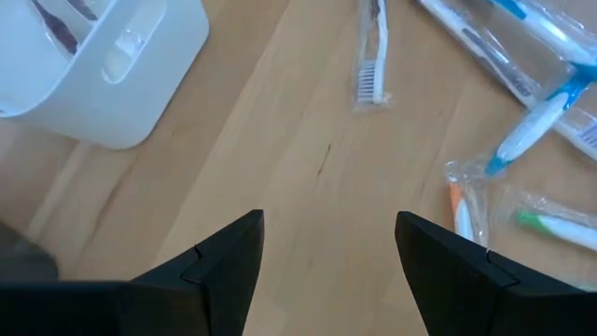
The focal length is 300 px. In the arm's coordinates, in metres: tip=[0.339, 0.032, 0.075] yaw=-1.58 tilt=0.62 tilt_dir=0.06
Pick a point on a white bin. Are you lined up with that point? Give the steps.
White bin: pixel (103, 64)
Where the gripper would land, going straight down: (324, 237)
Offset right in the image: about -0.111 m
Offset up in the image: about 0.081 m
Image right, in the arm's axes = (cos(yaw), sin(yaw)) = (cos(-1.58), sin(-1.58)) = (-0.009, -1.000)
Image up, in the arm's axes = (-sin(yaw), cos(yaw)) = (1.000, -0.009)
Move = offset right * image right + offset up * image up = -0.111 * (-0.009, -1.000) + 0.081 * (1.000, -0.009) = (0.082, 0.110) m
Goal = tip + move = (0.339, 0.032) + (0.082, 0.110) = (0.421, 0.142) m
Distance to move = sqrt(0.082^2 + 0.110^2) = 0.137 m
Lined up (within 0.02 m)? 0.137 >= 0.02, so no
